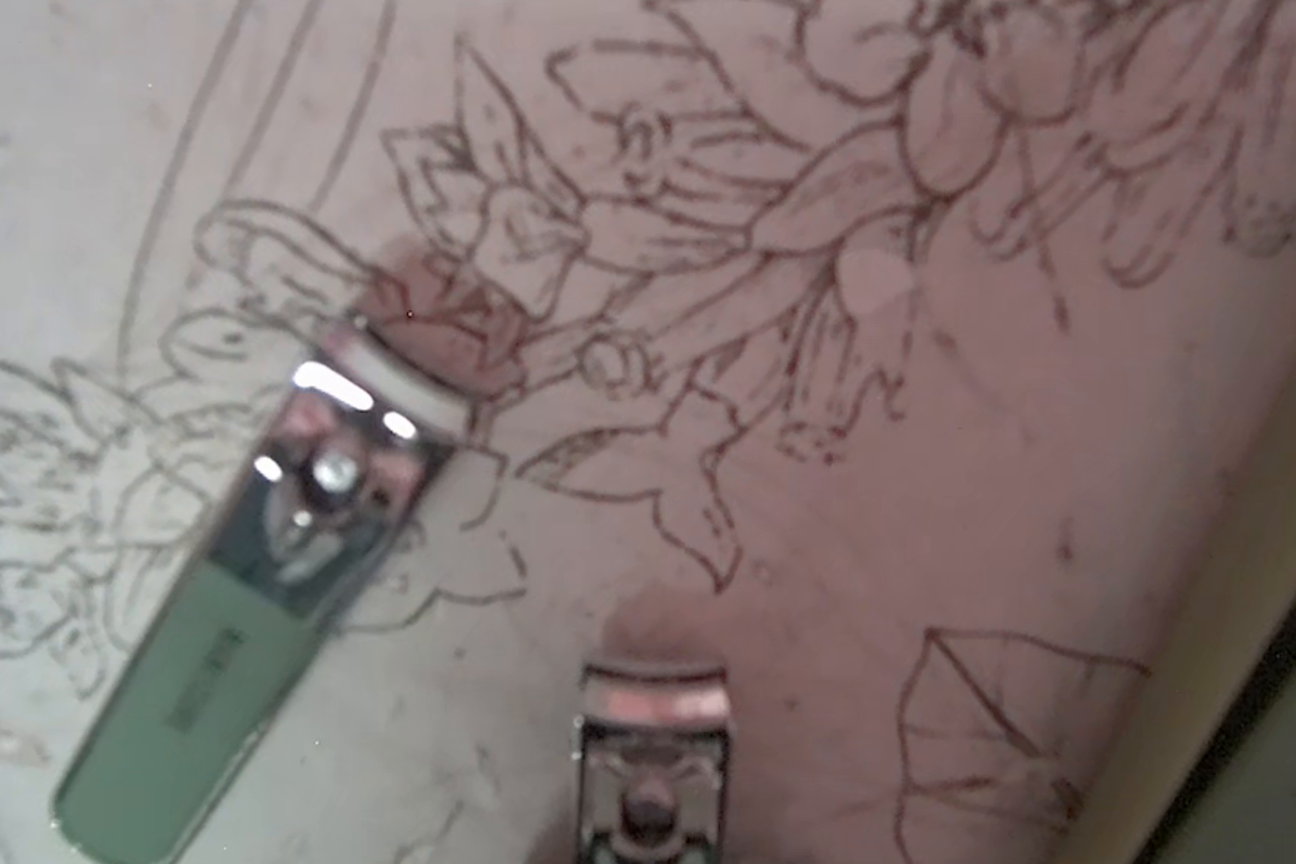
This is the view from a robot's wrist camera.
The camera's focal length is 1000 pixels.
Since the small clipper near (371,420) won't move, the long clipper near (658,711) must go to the left in the image to meet it.
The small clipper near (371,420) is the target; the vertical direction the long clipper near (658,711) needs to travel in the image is up.
